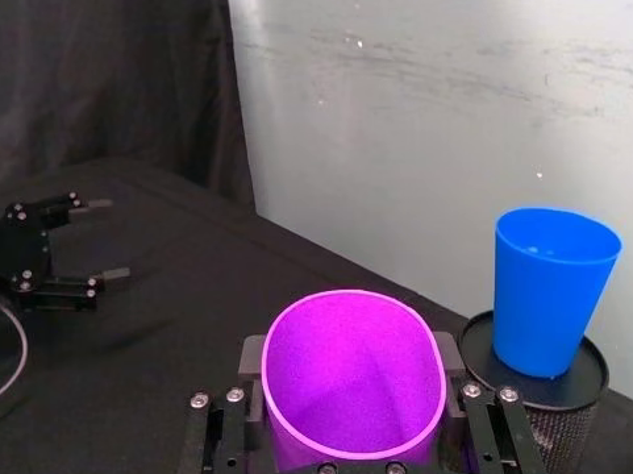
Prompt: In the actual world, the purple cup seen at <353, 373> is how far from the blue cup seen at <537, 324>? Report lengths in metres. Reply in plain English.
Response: Around 0.151 meters, point to point.

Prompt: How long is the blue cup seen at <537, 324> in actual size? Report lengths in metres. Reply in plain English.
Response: Roughly 0.096 meters.

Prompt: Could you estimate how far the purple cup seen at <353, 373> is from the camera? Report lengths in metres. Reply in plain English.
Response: Around 0.170 meters.

